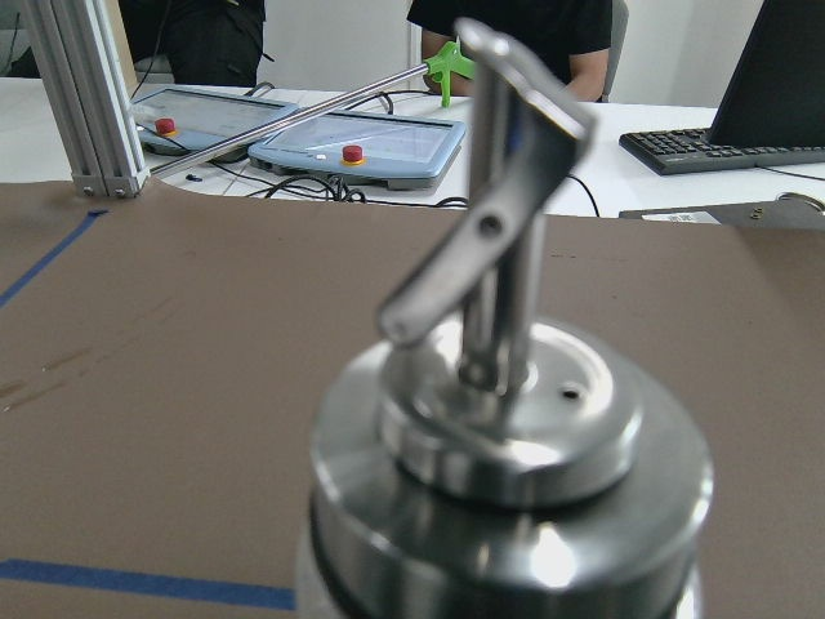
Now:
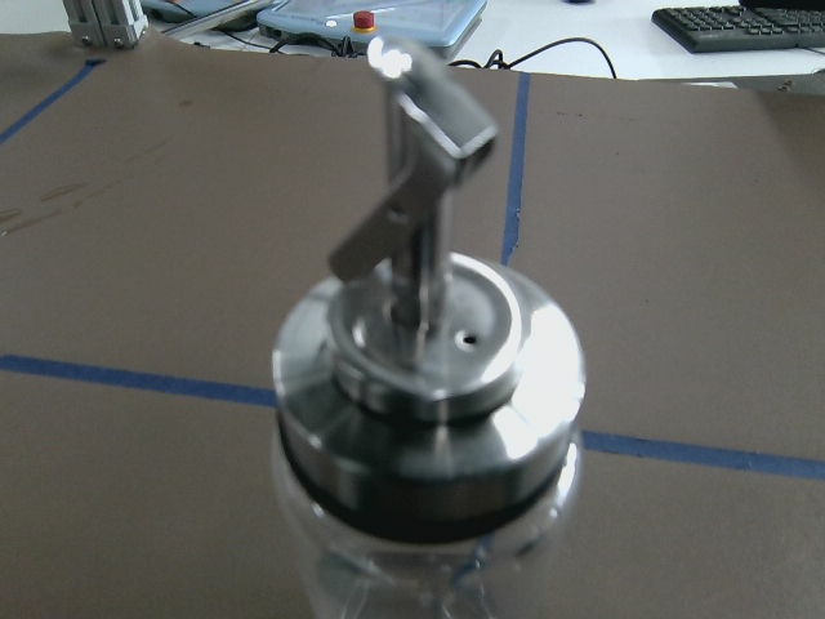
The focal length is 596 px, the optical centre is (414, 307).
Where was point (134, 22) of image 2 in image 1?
[137, 173]
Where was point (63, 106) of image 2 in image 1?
[65, 261]
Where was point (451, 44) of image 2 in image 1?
[436, 174]
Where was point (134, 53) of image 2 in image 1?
[136, 202]
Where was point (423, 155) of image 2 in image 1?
moved
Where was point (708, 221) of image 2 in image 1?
[712, 369]
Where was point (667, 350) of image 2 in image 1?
hidden
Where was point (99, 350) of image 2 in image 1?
[111, 548]
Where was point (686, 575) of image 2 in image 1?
out of view
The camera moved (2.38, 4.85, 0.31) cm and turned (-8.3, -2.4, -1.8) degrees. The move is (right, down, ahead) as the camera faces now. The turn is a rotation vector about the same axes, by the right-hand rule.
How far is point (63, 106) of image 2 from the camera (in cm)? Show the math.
Same point in image 1: (65, 261)
Lens distortion: small
Corrected for the turn = (65, 261) rotated by (8.3, 2.4, 1.8) degrees = (93, 164)
Disparity in y = 164 − 106 = 58 px
Pixels from centre = 164 − 307 = -143 px
Depth = (focal length × move down − pixels from centre × move ahead) / disparity = (596 × 4.85 − (-143) × 0.31) / 58 = (2890.6 − (-44.33)) / 58 = 2934.93 / 58 = 50.6 cm
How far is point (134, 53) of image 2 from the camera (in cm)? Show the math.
Same point in image 1: (136, 202)
Lens distortion: small
Corrected for the turn = (136, 202) rotated by (8.3, 2.4, 1.8) degrees = (161, 104)
Disparity in y = 104 − 53 = 51 px
Pixels from centre = 104 − 307 = -203 px
Depth = (focal length × move down − pixels from centre × move ahead) / disparity = (596 × 4.85 − (-203) × 0.31) / 51 = (2890.6 − (-62.93)) / 51 = 2953.53 / 51 = 57.9 cm
